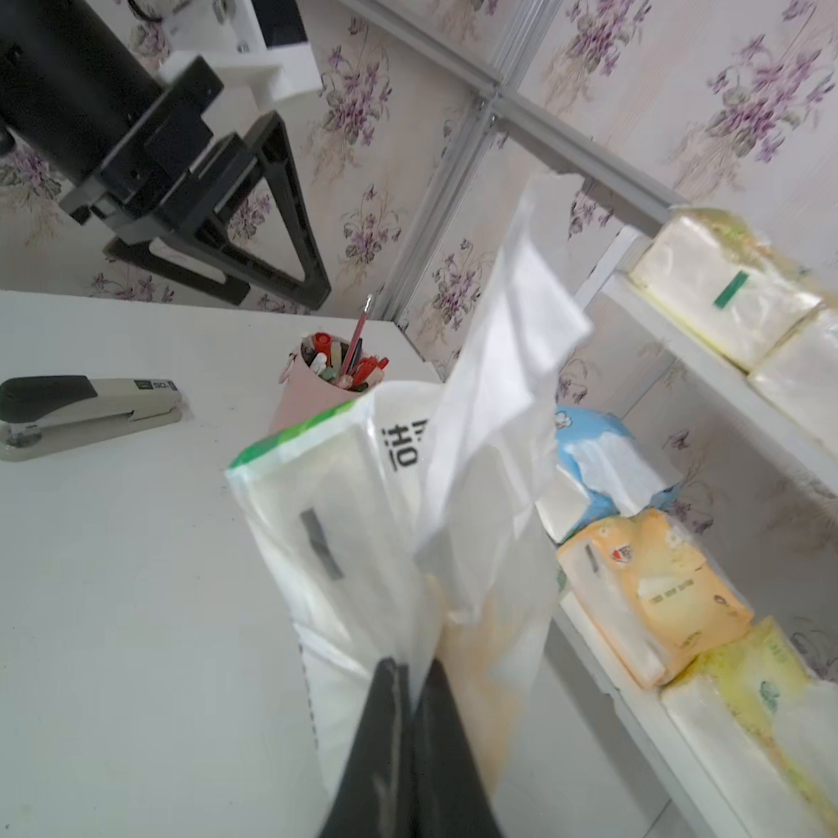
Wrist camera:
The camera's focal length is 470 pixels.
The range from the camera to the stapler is 15.4 inches.
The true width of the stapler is 2.4 inches.
